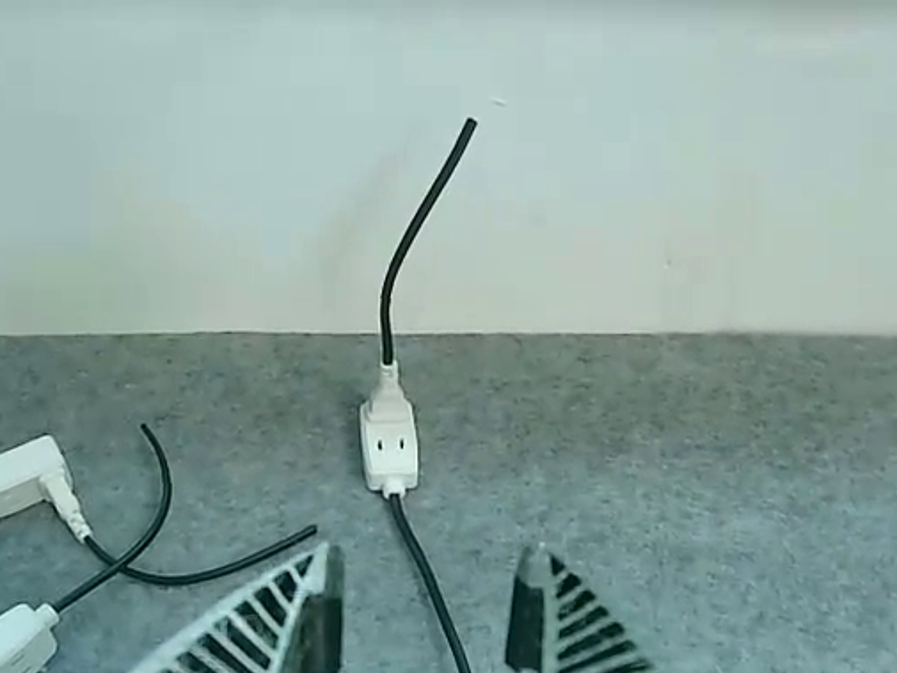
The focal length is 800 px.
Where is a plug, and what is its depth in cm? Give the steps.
Position in the image: (388, 435)
Edges: (382, 364), (393, 493)
Span in the image = √((393 − 382)² + (493 − 364)²) = 129 px
Physical span ≈ 7.3 cm
Depth = focal length × physical span / span in the image = 800 × 7.3 / 129 = 45.3 cm
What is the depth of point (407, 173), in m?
0.452
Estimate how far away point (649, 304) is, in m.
0.539
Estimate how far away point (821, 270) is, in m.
0.526
